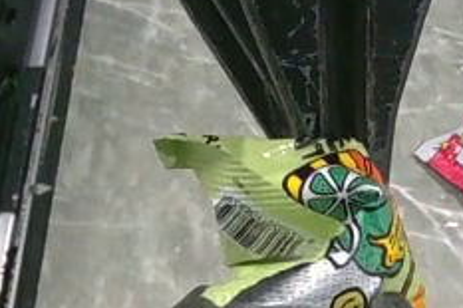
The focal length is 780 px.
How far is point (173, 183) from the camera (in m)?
0.49
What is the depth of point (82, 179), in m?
0.49
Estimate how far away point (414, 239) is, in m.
0.47
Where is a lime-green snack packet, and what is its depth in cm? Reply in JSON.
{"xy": [316, 245], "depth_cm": 14.3}
